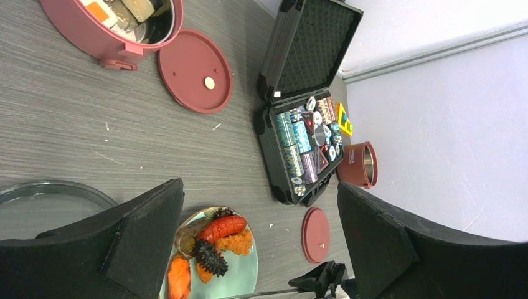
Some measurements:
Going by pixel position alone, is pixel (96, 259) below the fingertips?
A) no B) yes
B)
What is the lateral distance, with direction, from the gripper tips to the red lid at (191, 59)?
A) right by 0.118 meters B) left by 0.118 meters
B)
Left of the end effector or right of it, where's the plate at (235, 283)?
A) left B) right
A)
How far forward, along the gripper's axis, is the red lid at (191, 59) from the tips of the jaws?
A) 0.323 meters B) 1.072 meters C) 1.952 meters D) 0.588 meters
A)
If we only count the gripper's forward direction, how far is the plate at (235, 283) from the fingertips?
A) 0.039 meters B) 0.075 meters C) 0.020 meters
A)
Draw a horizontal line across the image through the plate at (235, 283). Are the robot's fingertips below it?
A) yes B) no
B)
